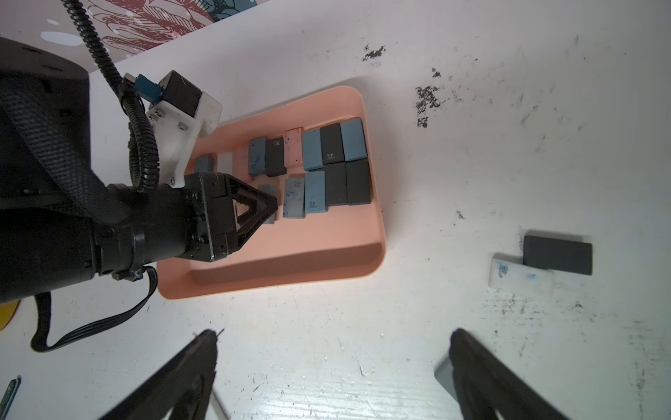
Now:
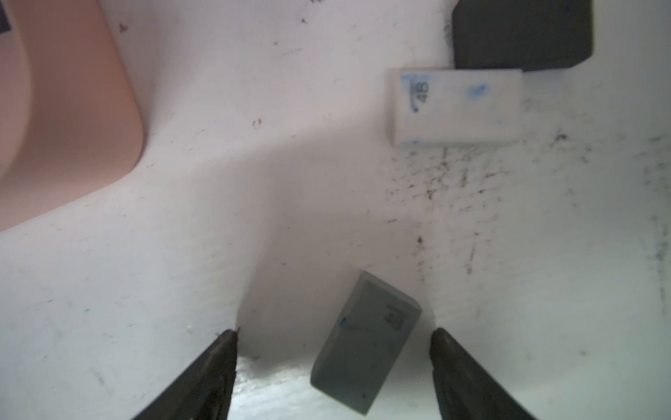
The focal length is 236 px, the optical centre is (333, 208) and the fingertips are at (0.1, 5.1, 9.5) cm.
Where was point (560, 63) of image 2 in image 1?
[577, 273]
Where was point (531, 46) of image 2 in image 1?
[560, 263]
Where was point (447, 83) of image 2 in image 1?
[517, 269]
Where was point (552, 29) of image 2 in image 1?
[572, 259]
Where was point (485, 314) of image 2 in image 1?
[527, 380]
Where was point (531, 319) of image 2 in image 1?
[554, 393]
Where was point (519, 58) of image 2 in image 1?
[554, 267]
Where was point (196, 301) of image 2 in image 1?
[387, 324]
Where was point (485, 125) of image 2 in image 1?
[534, 291]
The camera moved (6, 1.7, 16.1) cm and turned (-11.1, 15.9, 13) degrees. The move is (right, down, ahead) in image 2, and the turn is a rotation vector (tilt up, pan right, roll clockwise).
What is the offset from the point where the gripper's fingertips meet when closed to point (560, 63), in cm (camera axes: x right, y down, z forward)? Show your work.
Same point in image 1: (577, 273)
Lens distortion: small, but non-square pixels can throw off triangulation
Depth ≈ 8.7 cm
Right of the camera ≈ 8.4 cm
Down from the camera ≈ -5.0 cm
From the fingertips = (right, down, depth) - fingertips = (8.4, -5.0, 8.7) - (0.1, 5.1, 9.5) = (8.3, -10.1, -0.8) cm
Would the fingertips close on that exact spot? no
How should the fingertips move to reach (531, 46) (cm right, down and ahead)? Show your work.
Same point in image 1: (560, 263)
Lens distortion: small, but non-square pixels can throw off triangulation
Depth ≈ 8.4 cm
Right of the camera ≈ 7.1 cm
Down from the camera ≈ -5.4 cm
From the fingertips = (right, down, depth) - fingertips = (7.1, -5.4, 8.4) - (0.1, 5.1, 9.5) = (7.0, -10.5, -1.1) cm
Would the fingertips close on that exact spot? no
